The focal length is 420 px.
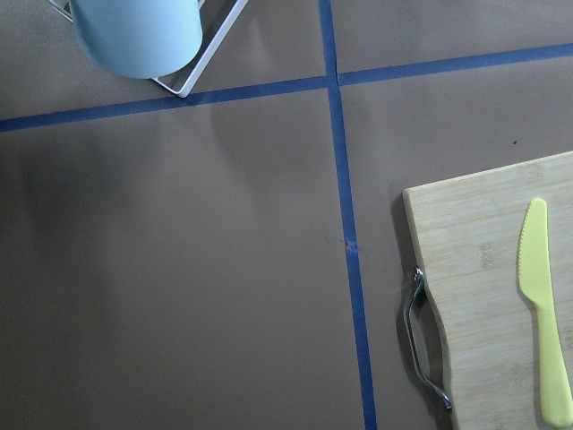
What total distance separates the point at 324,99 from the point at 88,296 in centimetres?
24.8

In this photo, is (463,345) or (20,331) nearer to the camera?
(463,345)

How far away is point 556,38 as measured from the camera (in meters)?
0.320

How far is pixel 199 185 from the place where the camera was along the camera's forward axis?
334 millimetres

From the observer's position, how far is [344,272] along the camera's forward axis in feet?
1.087

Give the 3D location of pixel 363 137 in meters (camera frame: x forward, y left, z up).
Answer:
(0.329, -0.061, 0.063)

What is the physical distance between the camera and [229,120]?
1.092 feet

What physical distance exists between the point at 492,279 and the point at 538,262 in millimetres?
36

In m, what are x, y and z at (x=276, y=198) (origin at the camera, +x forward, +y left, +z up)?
(0.332, 0.009, 0.015)

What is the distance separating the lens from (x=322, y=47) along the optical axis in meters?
0.329

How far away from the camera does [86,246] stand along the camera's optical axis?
0.338m

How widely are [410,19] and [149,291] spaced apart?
0.982 ft

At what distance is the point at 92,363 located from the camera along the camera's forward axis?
339 mm

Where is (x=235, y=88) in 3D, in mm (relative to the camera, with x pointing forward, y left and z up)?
(333, 41, 103)

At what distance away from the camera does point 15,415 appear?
0.342 m

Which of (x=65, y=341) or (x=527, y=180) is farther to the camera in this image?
(x=65, y=341)

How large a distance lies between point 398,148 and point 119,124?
0.224 metres

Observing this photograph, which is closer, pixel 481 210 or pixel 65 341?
pixel 481 210

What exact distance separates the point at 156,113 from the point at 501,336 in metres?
0.319

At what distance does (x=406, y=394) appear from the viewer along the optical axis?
0.331m

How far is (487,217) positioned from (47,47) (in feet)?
1.227
